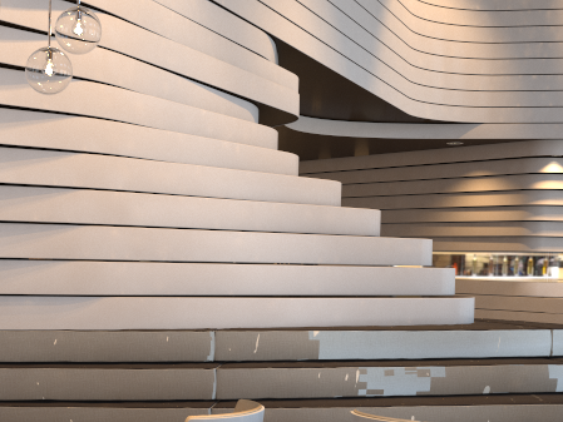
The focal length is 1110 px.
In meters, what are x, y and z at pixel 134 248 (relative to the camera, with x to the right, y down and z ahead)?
(-0.75, 0.19, 5.67)

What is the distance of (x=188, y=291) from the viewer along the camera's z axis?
5851 mm

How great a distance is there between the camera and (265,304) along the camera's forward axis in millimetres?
6029

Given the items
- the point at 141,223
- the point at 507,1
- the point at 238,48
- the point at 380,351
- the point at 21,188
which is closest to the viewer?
the point at 21,188

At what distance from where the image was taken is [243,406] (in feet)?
13.3

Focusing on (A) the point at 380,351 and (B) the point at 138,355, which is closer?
(B) the point at 138,355

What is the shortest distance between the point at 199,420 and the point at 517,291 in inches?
420

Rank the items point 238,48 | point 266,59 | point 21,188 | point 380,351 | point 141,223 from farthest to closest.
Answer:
point 266,59 > point 238,48 > point 380,351 > point 141,223 > point 21,188

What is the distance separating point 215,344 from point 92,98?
1.42 m

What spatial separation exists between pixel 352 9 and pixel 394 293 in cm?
399

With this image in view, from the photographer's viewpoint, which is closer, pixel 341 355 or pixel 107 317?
pixel 107 317

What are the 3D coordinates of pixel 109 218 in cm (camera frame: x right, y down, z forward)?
(-87, 4, 558)

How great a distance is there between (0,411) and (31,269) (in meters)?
0.72

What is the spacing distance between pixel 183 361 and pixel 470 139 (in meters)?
8.04

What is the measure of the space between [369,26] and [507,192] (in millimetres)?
3844

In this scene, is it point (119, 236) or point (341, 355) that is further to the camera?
point (341, 355)

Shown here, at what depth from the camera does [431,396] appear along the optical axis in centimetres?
615

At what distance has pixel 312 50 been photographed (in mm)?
8948

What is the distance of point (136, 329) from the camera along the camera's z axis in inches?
221

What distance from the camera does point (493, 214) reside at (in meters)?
13.8

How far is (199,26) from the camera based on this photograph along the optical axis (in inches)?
267

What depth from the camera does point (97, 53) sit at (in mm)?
5559

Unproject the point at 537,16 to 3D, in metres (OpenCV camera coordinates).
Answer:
(2.81, -2.14, 12.99)
